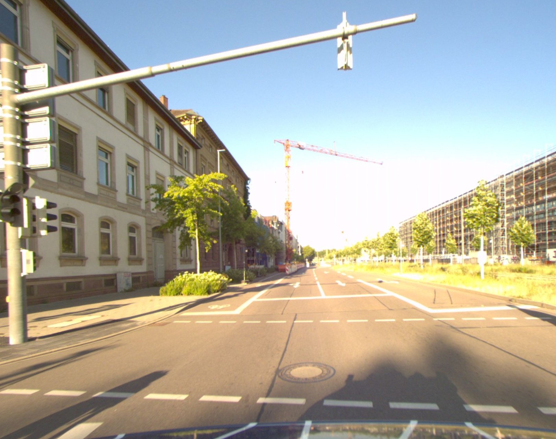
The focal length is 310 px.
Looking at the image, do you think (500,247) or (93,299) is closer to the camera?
(93,299)

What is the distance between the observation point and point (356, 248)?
214 ft

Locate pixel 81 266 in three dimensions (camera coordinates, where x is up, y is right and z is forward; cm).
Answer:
(-224, -872, 1480)

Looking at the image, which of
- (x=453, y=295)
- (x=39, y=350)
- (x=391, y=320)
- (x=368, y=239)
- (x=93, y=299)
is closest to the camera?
(x=39, y=350)

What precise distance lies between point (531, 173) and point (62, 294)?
7677 cm

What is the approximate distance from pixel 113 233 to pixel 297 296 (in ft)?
34.1

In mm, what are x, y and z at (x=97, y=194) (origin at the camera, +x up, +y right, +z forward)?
(1031, -8599, 16396)

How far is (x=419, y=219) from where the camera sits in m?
26.5

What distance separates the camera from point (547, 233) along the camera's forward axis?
181 ft

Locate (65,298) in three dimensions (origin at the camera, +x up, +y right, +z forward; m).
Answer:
(-3.43, -8.76, 13.64)

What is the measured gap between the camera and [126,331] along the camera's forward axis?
27.3ft

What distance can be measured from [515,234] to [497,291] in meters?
30.8

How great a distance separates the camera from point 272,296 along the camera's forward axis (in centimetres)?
1462

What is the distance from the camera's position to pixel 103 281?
52.7 ft

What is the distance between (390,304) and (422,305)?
1.07m

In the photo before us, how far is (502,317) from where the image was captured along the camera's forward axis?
7347 millimetres

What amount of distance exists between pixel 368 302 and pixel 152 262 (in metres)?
15.3

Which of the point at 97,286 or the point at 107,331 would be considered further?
the point at 97,286

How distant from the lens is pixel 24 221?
750 centimetres

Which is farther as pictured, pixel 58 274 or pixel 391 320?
pixel 58 274

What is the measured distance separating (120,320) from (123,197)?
1032 centimetres

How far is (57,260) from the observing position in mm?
13552

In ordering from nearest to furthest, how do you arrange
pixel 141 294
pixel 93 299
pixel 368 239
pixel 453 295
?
pixel 453 295
pixel 93 299
pixel 141 294
pixel 368 239
